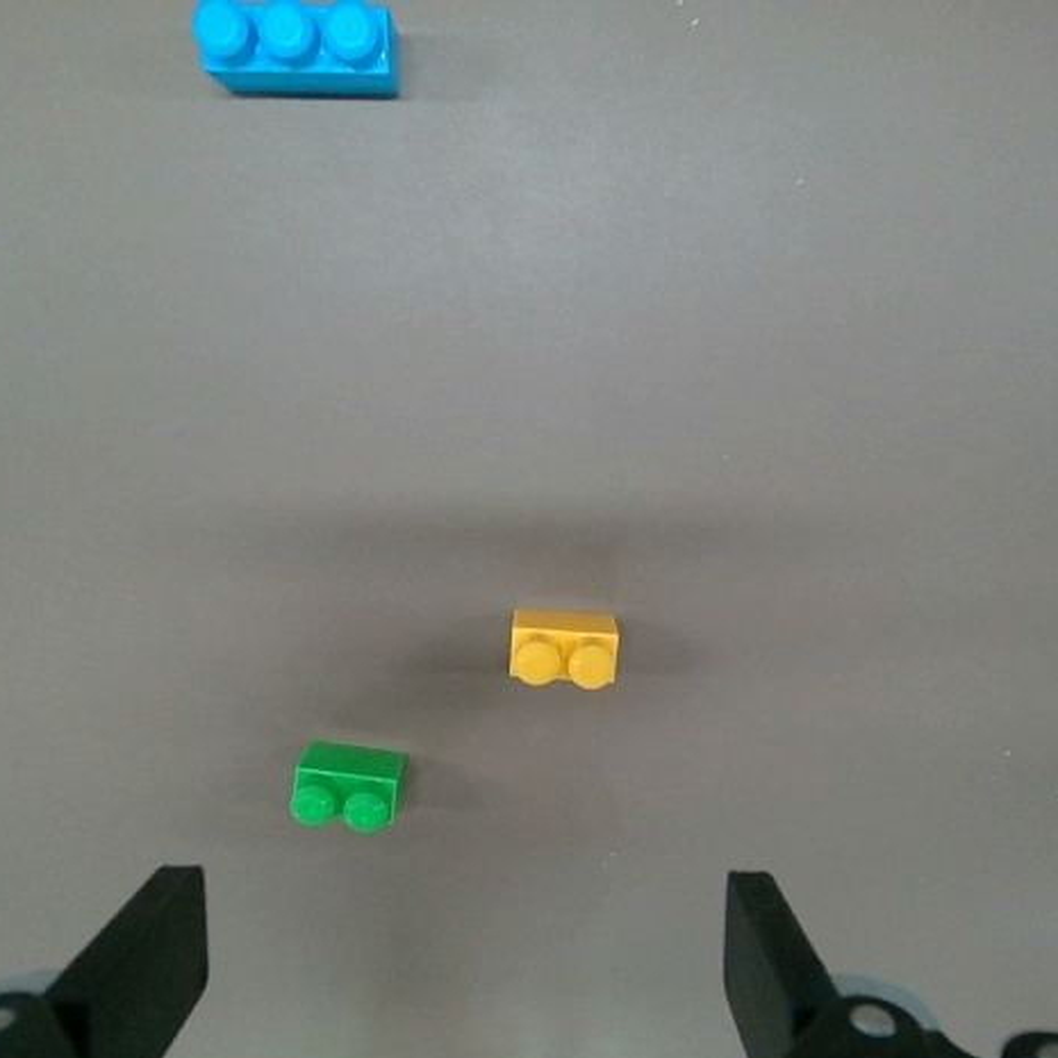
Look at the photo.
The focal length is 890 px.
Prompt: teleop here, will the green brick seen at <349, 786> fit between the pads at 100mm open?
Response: Yes

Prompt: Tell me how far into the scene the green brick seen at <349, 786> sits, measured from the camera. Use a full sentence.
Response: The camera depth at the green brick seen at <349, 786> is 537mm.

